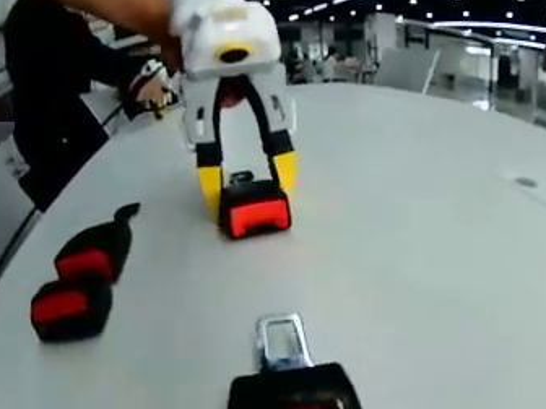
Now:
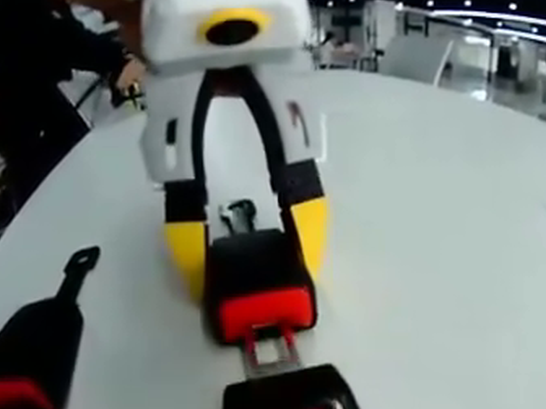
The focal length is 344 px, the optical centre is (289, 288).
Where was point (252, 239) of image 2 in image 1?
[251, 186]
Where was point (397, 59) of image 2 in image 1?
[390, 70]
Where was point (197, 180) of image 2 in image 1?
[216, 143]
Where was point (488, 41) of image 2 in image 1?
[488, 51]
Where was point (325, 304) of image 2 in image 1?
[300, 221]
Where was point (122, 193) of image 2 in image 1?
[153, 175]
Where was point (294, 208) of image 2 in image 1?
[276, 158]
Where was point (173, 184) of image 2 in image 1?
[201, 145]
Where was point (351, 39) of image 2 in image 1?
[353, 53]
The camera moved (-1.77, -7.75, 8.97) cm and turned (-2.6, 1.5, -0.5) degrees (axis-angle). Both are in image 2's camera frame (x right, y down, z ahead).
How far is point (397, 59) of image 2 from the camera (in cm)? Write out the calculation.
In image 1: (390, 70)
Lens distortion: too large to triangulate
Depth ≈ 131.5 cm
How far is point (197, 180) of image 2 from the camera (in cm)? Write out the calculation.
In image 1: (216, 143)
Lens distortion: too large to triangulate
Depth ≈ 16.6 cm
